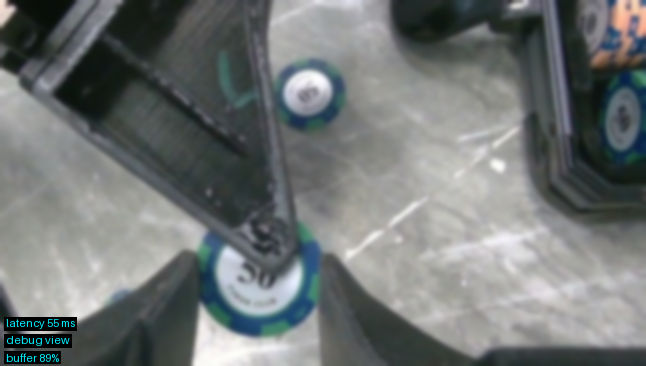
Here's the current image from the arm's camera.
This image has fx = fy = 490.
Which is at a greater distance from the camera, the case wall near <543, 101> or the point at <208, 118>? the case wall near <543, 101>
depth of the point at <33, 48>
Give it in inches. 4.7in
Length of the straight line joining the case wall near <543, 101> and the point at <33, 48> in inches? 7.6in
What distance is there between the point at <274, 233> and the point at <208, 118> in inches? 1.5in
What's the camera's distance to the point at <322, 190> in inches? 10.2in
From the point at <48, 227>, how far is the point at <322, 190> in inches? 6.3in
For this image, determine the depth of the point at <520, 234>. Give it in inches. 9.6in
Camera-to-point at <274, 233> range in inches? 5.7in
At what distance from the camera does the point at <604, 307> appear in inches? 9.1in
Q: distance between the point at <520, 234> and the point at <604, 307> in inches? 1.9in
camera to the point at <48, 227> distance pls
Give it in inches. 10.6in
